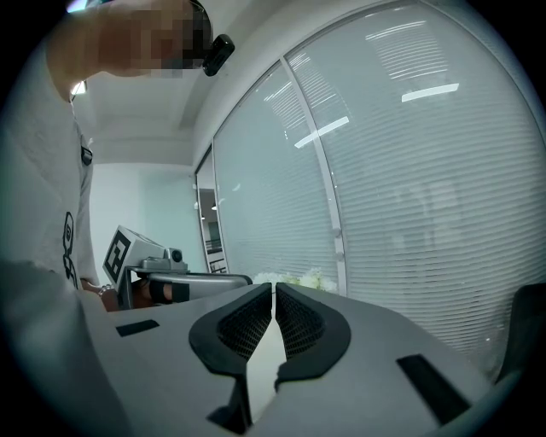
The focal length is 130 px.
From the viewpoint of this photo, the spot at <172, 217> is 58.9 inches away.
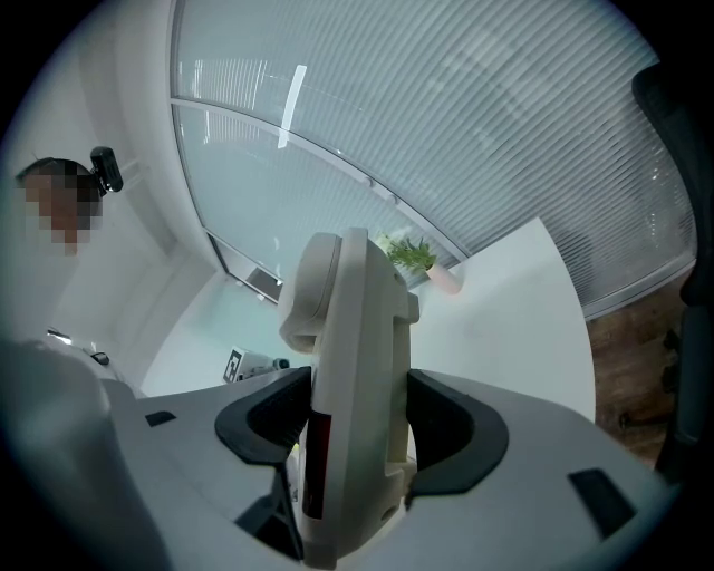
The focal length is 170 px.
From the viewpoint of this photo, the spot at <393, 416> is 3.3 inches away.
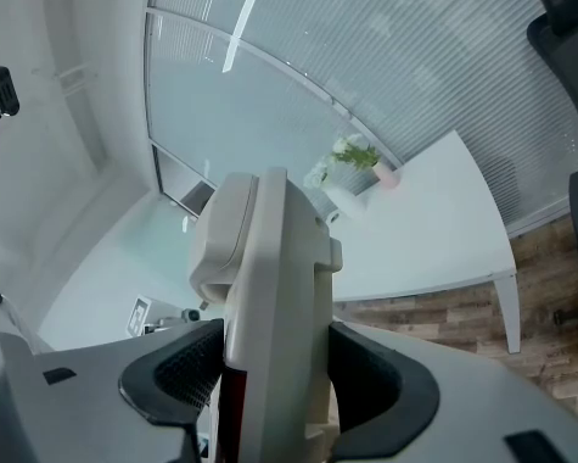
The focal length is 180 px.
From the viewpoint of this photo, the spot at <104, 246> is 54.2 inches away.
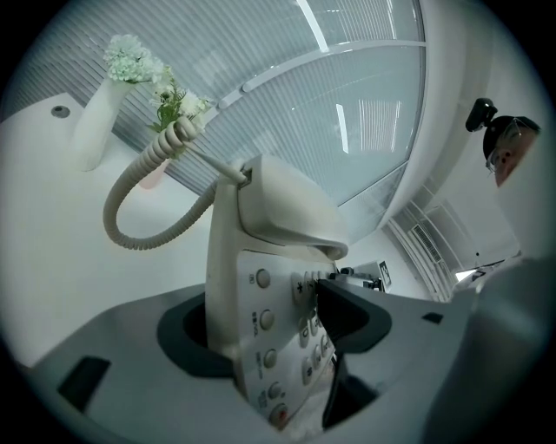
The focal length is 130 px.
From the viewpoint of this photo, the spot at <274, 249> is 2.7 inches away.
